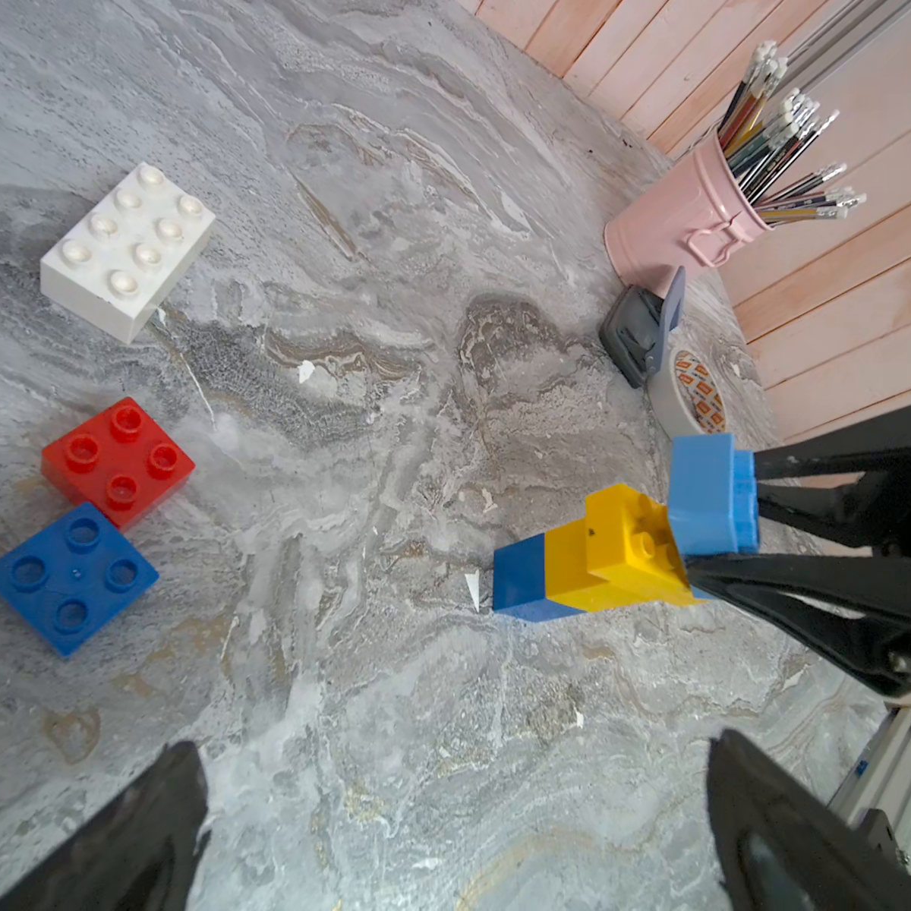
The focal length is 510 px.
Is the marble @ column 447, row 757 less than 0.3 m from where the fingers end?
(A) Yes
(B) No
A
